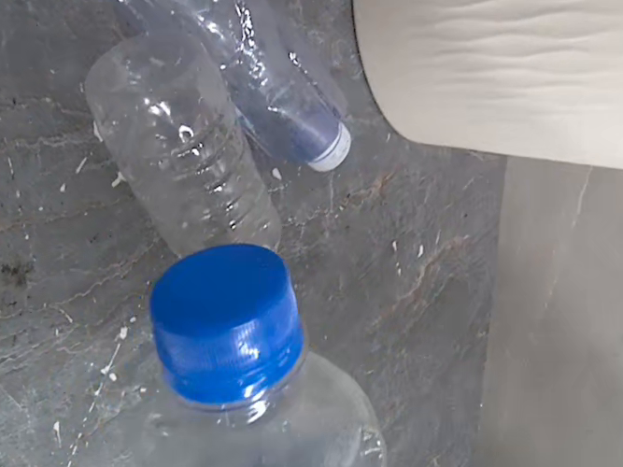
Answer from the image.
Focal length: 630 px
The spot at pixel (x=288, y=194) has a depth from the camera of 16.1 in.
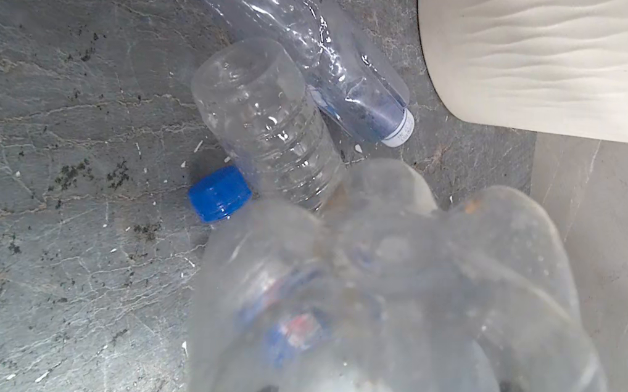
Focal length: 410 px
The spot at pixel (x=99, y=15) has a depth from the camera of 8.7 in.
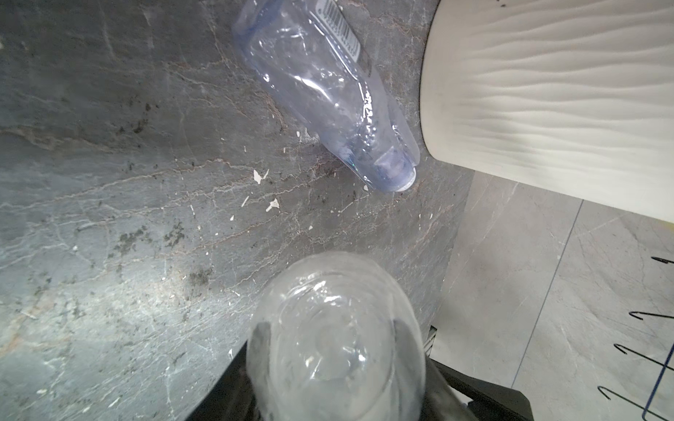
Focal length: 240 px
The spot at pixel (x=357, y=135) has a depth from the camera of 5.9 in.
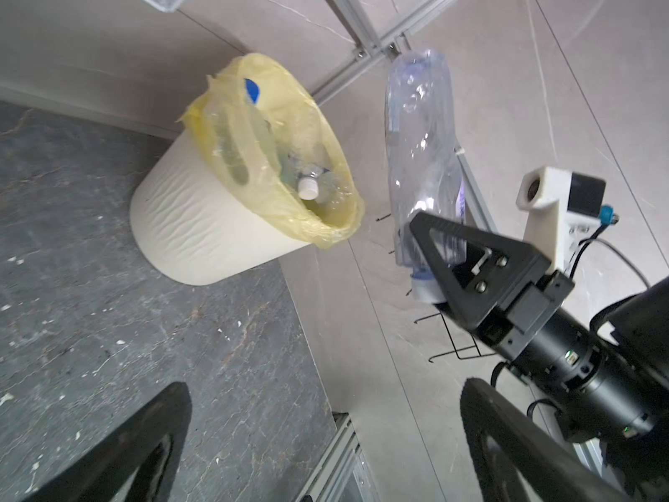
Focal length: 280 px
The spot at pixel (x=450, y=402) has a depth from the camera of 25.3 in.
